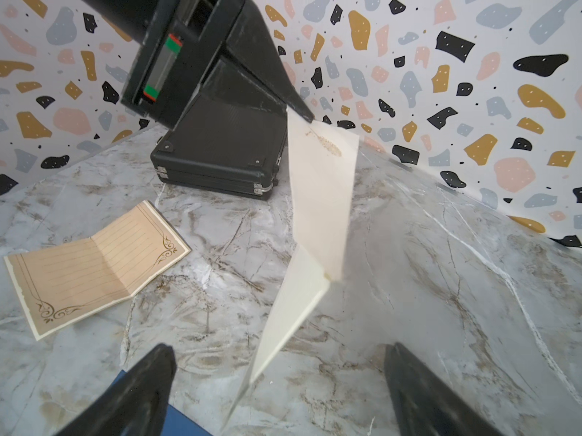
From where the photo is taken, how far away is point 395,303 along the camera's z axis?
339 millimetres

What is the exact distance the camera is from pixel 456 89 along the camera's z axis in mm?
413

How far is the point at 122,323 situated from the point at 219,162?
0.805ft

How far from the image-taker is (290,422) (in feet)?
0.835

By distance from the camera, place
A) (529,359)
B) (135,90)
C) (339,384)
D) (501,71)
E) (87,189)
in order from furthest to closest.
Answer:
(87,189), (501,71), (529,359), (339,384), (135,90)

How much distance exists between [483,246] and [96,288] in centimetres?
57.1

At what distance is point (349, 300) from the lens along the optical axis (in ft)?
1.103

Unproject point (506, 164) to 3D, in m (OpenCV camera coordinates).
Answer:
(0.364, -0.086, 0.431)

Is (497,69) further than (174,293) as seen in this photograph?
Yes

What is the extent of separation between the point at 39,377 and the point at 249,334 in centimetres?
23.1

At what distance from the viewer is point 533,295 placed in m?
0.361

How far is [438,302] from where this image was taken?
1.129ft

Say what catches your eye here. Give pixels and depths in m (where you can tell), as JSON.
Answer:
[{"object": "black case", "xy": [220, 150], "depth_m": 0.407}, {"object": "bench", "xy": [427, 283], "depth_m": 0.360}, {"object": "cream envelope", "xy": [320, 196]}, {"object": "lined tan letter sheet", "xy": [87, 272], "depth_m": 0.317}]

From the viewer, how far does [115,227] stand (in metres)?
0.373

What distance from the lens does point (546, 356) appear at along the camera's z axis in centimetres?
31.4

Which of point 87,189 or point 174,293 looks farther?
point 87,189

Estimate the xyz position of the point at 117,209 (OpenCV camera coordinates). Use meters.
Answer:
(-0.292, -0.014, 0.398)

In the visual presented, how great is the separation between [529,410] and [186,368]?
37.9cm
